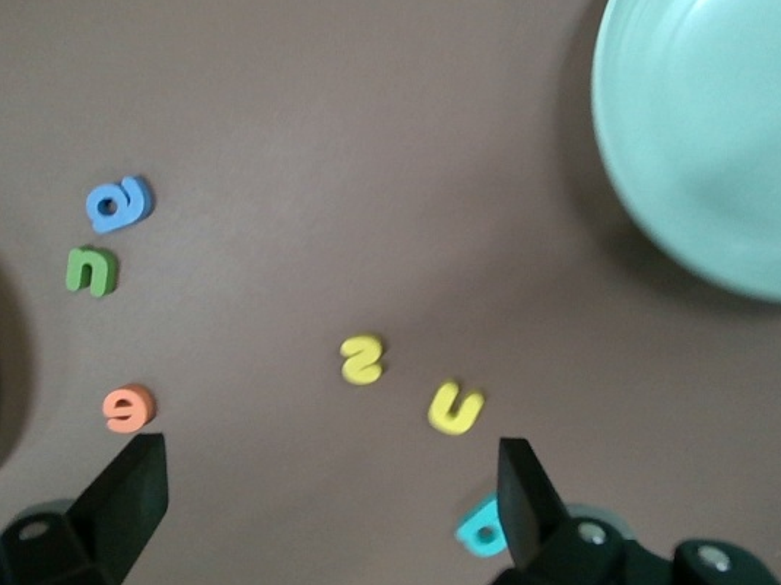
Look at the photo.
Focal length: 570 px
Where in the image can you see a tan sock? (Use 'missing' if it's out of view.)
missing

Where in the image can you see the green plate? (Use 'missing' if it's out of view.)
(x=736, y=111)

